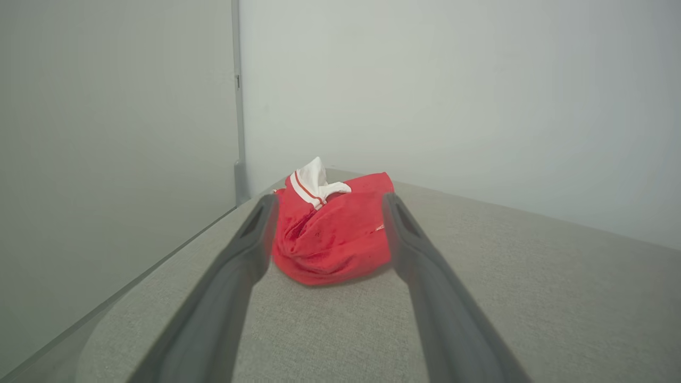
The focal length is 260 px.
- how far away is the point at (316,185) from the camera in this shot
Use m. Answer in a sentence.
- The range from the camera to the point at (316,185) is 0.373 metres.
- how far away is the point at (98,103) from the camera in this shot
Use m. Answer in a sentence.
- The range from the camera to the point at (98,103) is 0.478 metres.
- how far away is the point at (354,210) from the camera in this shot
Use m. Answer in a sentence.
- The range from the camera to the point at (354,210) is 0.324 metres.
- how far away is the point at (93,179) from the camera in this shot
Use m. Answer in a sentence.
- The range from the camera to the point at (93,179) is 0.502 metres.
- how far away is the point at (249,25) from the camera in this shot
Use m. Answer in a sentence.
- The range from the camera to the point at (249,25) is 0.738 metres.
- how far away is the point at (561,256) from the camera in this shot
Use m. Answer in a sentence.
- The range from the camera to the point at (561,256) is 0.345 metres.
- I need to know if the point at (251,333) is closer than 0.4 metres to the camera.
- yes
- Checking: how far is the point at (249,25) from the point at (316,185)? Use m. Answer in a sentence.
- The distance separating the point at (249,25) and the point at (316,185) is roughly 0.628 metres.
